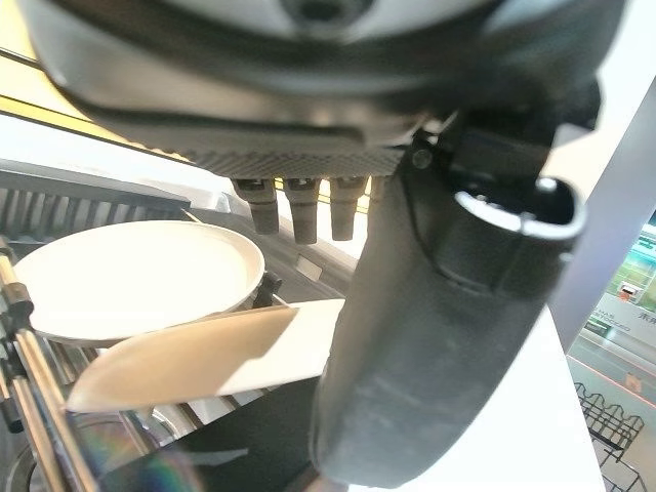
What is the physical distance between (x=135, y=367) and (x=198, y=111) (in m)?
0.121

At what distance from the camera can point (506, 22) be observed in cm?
4.4

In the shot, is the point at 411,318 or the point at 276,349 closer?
the point at 411,318

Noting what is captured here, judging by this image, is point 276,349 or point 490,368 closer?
point 490,368

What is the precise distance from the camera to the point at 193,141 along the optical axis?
66 millimetres

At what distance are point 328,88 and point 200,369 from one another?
12.2cm

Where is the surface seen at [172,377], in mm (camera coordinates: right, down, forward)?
(-69, 49, 127)

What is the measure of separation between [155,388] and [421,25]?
146mm

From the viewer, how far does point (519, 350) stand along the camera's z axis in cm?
6.6

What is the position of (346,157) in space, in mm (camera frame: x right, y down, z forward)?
(1, -24, 73)

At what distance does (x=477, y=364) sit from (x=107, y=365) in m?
0.151

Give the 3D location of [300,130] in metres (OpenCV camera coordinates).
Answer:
(-0.008, -0.025, 0.060)

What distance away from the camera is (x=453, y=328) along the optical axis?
0.062 m

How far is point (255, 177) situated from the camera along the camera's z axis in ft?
0.283

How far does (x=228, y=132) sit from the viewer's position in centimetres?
6.2

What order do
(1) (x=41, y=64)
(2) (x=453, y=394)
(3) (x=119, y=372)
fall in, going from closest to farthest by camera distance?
(1) (x=41, y=64) < (2) (x=453, y=394) < (3) (x=119, y=372)

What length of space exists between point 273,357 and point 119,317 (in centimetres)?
19.7

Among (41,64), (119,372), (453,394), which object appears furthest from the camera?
(119,372)

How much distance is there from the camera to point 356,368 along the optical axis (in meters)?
0.075

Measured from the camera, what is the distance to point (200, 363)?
0.434 feet

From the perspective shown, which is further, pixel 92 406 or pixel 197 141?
pixel 92 406

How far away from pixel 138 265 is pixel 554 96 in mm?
354

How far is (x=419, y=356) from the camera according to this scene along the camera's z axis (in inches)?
2.60
